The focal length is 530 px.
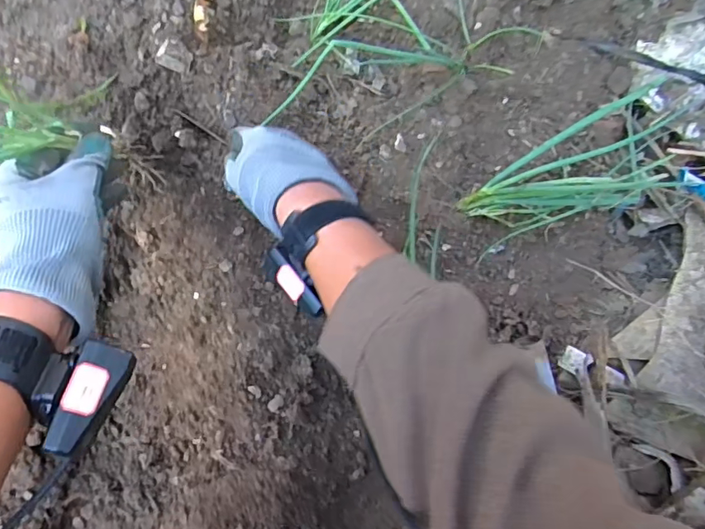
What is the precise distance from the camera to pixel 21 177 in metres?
0.356

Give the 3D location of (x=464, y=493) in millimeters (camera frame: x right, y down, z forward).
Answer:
(53, 108, 251)

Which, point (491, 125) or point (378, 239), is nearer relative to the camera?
point (378, 239)

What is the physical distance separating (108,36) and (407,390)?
1.549 ft

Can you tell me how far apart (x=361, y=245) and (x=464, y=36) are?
0.328 meters

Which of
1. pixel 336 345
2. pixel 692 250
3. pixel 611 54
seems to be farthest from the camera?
pixel 611 54

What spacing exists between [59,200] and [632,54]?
59.0 centimetres

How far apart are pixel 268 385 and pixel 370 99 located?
326 mm

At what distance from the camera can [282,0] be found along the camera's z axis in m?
0.577

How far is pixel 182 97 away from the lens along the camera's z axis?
55.1 cm

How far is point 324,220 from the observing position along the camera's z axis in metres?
0.396

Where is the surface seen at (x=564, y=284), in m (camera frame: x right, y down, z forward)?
(0.237, 0.023, 0.594)

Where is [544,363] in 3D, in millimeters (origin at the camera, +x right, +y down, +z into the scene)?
(163, 84, 453)

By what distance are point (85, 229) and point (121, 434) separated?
27.7 centimetres

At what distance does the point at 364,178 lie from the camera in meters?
0.549

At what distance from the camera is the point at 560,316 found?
584 mm

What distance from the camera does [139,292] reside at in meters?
0.544

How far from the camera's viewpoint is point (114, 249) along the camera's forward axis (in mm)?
538

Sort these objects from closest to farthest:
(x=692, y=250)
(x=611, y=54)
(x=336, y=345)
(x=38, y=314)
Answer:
(x=38, y=314), (x=336, y=345), (x=692, y=250), (x=611, y=54)

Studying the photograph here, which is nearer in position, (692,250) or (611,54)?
(692,250)

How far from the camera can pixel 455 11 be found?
589 mm

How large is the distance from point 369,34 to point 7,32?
37.1 centimetres
